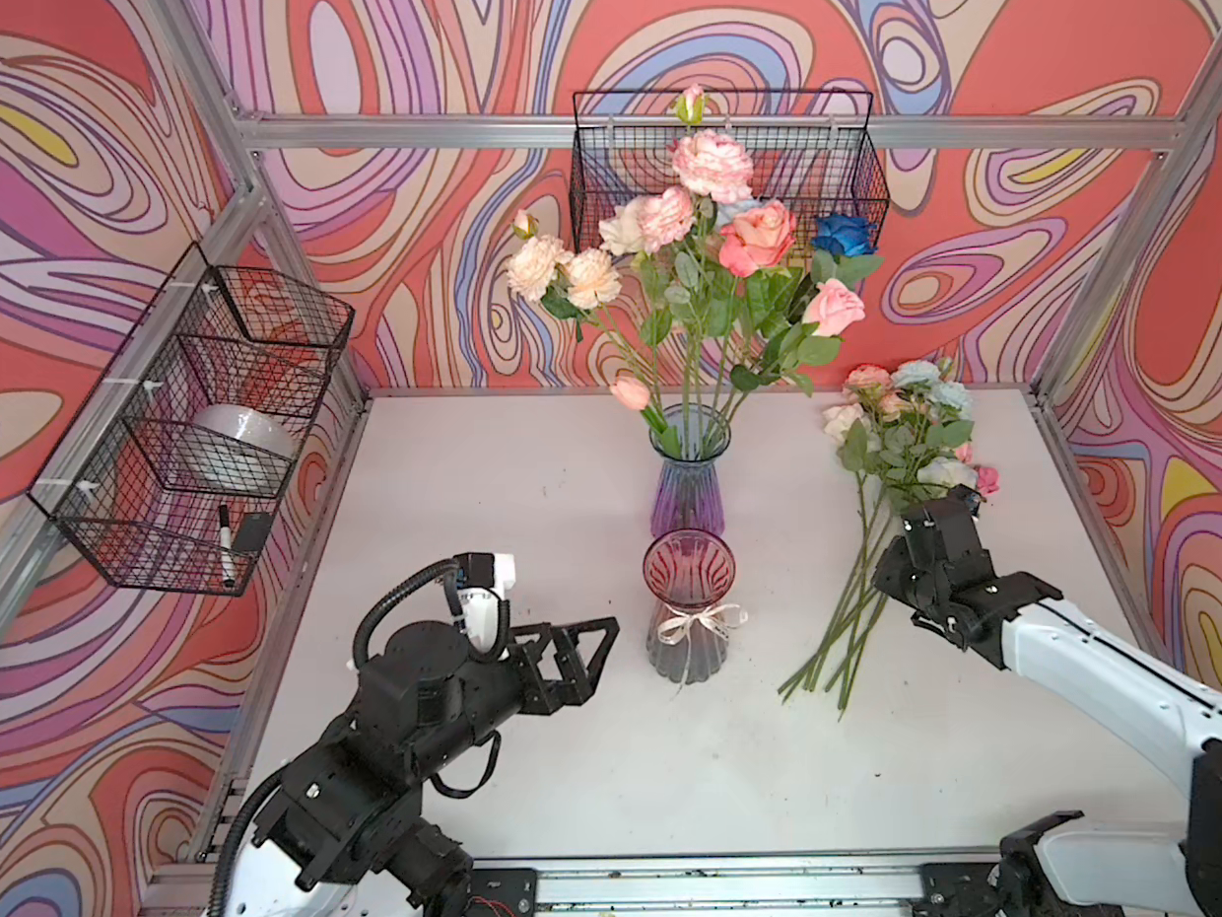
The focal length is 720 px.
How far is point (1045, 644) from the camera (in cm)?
57.3
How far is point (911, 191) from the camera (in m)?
1.018
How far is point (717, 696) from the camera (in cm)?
89.9
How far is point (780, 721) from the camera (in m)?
0.878
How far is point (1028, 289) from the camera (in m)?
1.154
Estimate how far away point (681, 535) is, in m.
0.807
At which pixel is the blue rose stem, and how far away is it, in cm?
(844, 248), 79.4 cm
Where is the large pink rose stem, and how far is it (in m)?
(752, 249), 0.735 m
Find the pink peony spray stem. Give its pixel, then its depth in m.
(706, 167), 0.660 m
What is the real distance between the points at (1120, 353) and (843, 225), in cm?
58.5
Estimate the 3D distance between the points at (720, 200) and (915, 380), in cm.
59.4
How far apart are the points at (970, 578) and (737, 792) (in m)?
0.371
